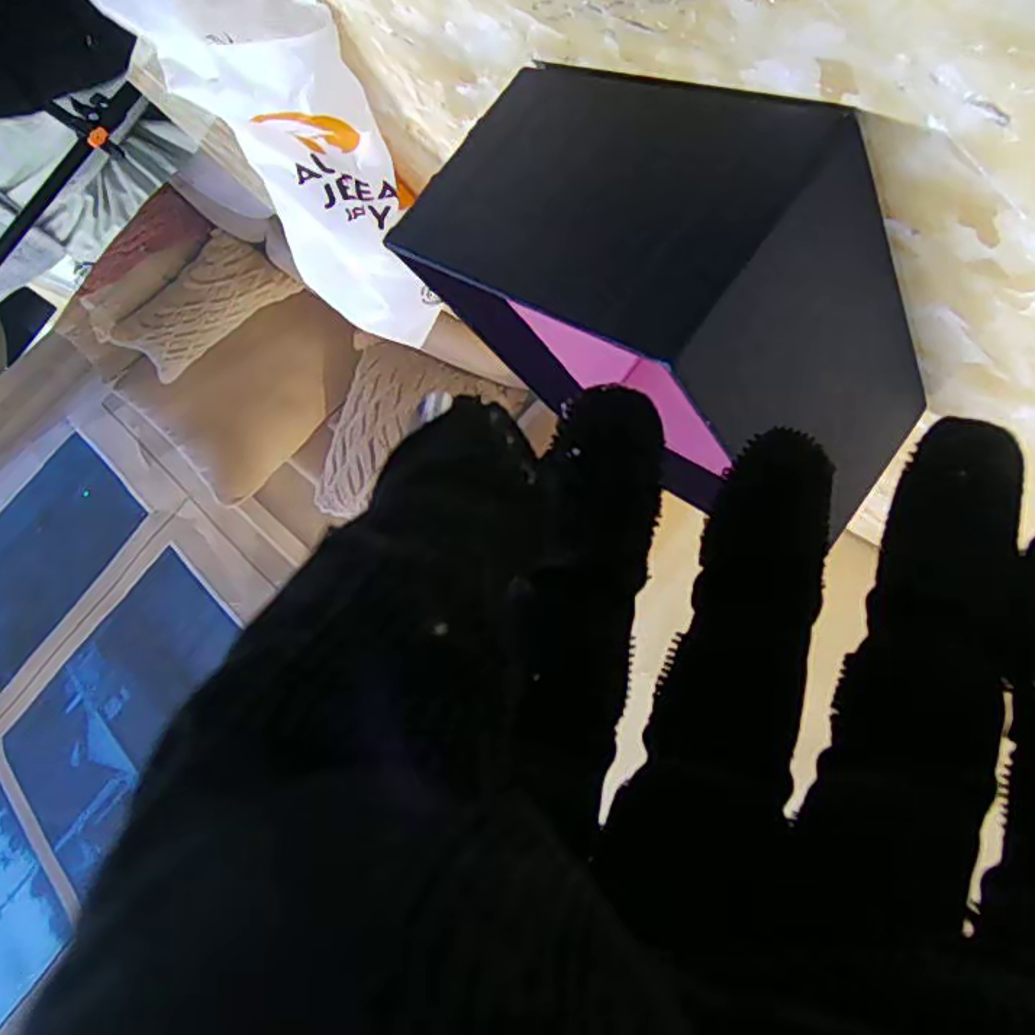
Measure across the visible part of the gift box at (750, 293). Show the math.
Physical size ≈ 17.3 cm
Endpoints: (491, 106), (918, 414)
Size in the image = √((918 − 491)² + (414 − 106)²) = 526 px
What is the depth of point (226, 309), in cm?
87.4
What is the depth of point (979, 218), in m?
0.189
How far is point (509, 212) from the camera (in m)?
0.223
